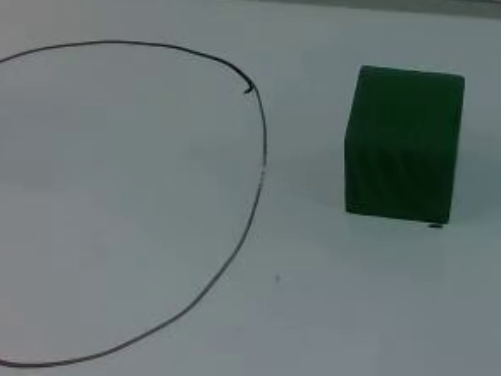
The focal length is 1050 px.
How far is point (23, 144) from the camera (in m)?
0.523
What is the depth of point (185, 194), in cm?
50.0
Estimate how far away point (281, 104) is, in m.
0.540
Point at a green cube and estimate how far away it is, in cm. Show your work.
Pixel: (405, 142)
Opposite edges: (394, 217), (409, 70)
Size in the image = sqrt((409 - 394)^2 + (217 - 70)^2) = 148 px
Actual size: about 6.8 cm
Depth = focal length * actual size / size in the image = 1050 * 6.8 / 148 = 48.2 cm
